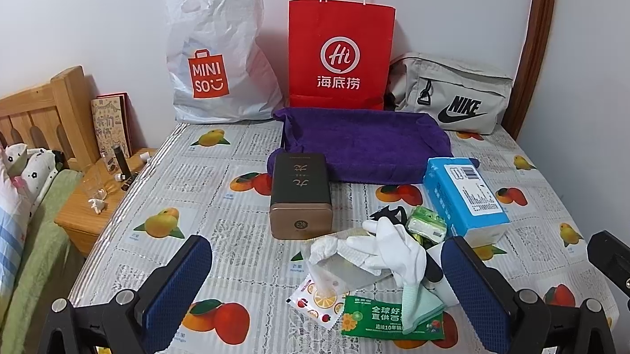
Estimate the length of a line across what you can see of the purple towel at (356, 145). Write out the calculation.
True size ~ 33.9 cm
Opposite edges: (282, 142), (450, 150)
Size in the image = sqrt((450 - 282)**2 + (150 - 142)**2) = 168 px
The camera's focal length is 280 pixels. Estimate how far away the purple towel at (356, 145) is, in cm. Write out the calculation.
Distance from the camera = focal length * true size / size in the image = 280 * 33.9 / 168 = 56.5 cm
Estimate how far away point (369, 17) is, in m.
0.521
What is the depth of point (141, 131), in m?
0.778
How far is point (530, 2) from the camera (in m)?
0.574
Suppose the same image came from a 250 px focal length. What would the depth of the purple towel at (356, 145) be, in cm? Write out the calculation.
Distance from the camera = focal length * true size / size in the image = 250 * 33.9 / 168 = 50.4 cm
